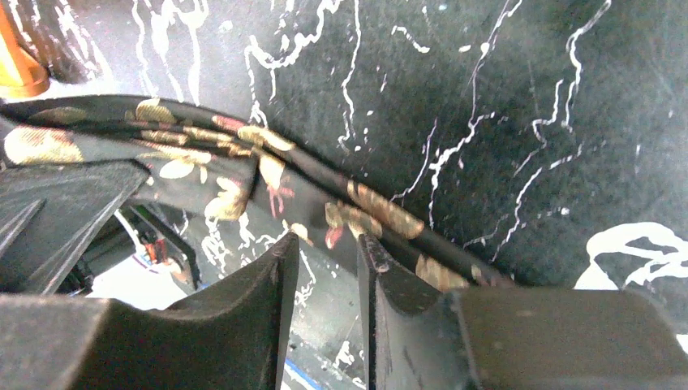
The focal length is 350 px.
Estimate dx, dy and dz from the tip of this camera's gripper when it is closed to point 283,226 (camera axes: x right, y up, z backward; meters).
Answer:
(-0.027, 0.002, -0.053)

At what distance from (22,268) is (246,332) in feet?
0.38

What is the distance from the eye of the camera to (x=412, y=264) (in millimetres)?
139

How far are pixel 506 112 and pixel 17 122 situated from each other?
0.16m

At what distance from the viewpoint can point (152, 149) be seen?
0.14m

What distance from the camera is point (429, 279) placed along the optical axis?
135 millimetres

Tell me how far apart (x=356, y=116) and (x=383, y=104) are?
0.01 metres

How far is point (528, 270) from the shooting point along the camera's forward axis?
0.12 metres

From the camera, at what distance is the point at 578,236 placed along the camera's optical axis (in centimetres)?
10.5

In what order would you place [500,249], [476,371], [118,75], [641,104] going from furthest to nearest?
[118,75] → [500,249] → [641,104] → [476,371]

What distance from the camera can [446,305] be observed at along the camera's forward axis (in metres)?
0.04

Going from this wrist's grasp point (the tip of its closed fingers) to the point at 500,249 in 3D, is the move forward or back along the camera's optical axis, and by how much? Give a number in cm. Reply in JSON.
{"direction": "back", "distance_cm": 2.6}

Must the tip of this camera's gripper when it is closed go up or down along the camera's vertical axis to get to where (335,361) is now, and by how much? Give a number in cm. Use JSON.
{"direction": "down", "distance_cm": 10.2}

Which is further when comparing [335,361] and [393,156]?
[335,361]

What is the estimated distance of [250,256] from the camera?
0.819 feet

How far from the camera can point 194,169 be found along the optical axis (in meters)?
0.15

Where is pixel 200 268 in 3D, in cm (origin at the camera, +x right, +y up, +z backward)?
(-13.8, -6.7, -33.6)

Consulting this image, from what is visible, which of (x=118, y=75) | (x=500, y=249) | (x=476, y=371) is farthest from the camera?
(x=118, y=75)

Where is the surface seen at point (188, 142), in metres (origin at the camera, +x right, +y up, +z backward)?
(-0.066, 0.024, -0.149)

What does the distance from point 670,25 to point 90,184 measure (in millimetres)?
180

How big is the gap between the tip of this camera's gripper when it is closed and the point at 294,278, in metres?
0.02

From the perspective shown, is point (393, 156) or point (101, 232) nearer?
point (393, 156)

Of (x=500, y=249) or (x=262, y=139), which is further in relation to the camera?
(x=262, y=139)

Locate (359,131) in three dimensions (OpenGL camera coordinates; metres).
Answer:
(0.006, 0.025, -0.134)

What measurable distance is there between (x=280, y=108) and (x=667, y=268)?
0.467ft

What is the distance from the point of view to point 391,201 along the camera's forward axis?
142mm
